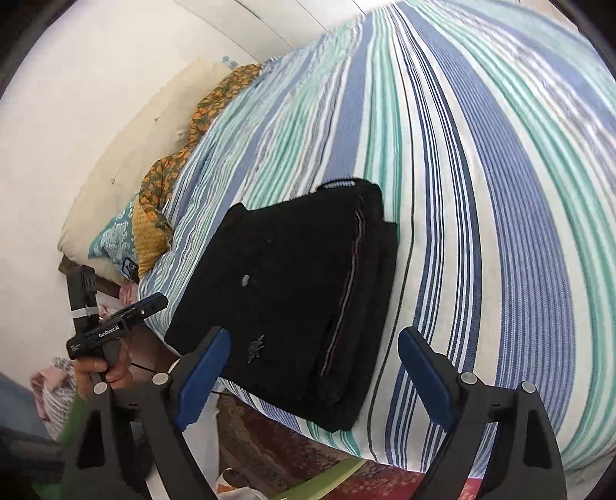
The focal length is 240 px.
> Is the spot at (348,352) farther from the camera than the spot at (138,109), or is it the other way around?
spot at (138,109)
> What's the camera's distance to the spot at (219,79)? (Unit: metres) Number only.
1.13
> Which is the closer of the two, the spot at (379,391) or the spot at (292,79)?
spot at (379,391)
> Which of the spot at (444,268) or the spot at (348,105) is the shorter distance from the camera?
spot at (444,268)
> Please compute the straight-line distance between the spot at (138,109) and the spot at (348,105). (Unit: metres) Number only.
1.29
